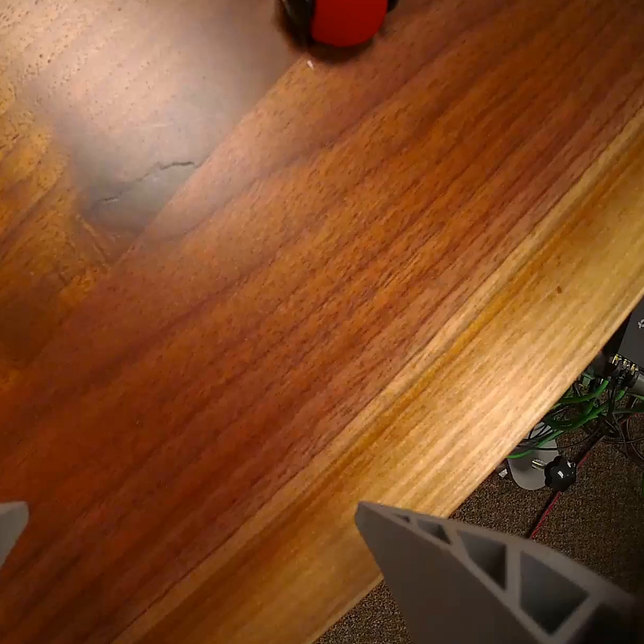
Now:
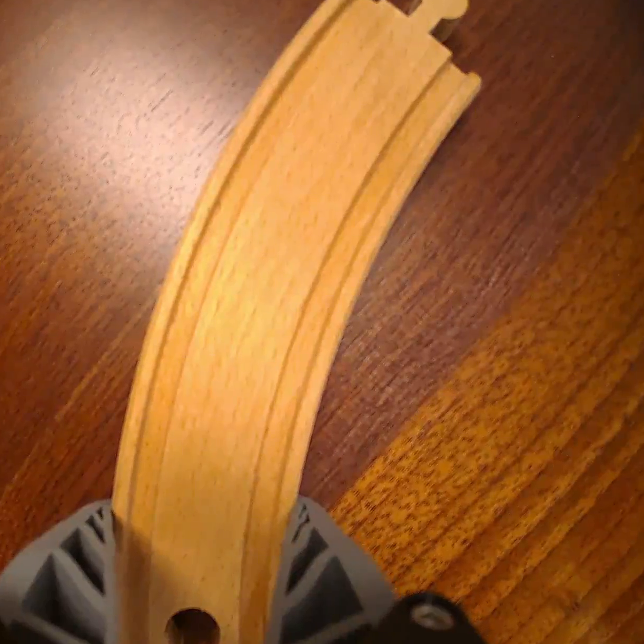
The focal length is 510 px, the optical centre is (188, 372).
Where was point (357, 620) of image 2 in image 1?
on the gripper
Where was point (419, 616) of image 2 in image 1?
on the gripper
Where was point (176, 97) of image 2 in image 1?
out of view
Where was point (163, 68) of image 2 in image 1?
out of view
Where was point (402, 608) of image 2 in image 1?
on the gripper
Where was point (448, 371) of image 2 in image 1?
out of view
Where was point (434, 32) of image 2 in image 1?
out of view
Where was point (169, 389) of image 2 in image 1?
out of view
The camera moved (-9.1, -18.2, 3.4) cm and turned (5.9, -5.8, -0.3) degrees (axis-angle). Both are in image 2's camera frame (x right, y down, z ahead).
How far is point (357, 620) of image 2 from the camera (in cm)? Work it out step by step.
In image 1: it moves with the camera, so can't triangulate
Depth by eye: about 7.6 cm
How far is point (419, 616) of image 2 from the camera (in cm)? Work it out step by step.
In image 1: it moves with the camera, so can't triangulate
Depth by eye: about 7.5 cm
